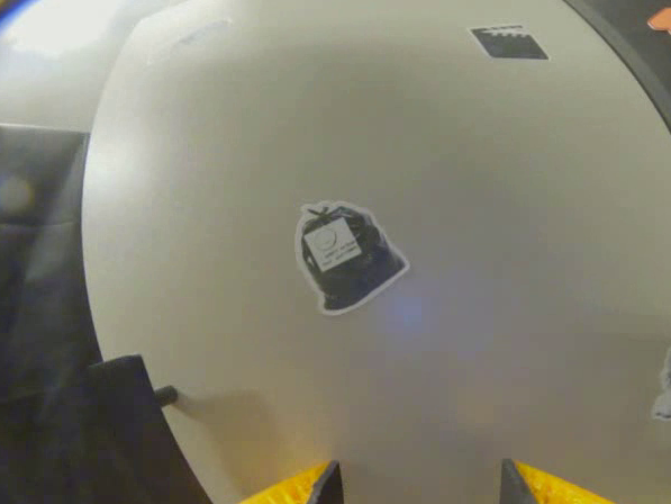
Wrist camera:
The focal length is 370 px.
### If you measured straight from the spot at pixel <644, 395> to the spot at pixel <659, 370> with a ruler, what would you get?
Somewhere around 0.7 inches.

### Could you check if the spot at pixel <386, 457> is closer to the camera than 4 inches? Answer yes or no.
No

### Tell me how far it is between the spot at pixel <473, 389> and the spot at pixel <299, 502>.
approx 3.7 inches

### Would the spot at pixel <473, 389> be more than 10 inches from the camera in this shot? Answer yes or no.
No

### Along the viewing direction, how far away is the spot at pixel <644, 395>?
Depth: 5.0 inches.

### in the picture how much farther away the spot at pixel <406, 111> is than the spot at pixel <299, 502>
About 3.1 inches.

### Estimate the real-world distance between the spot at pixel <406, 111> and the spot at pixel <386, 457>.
Somewhere around 7.6 inches.

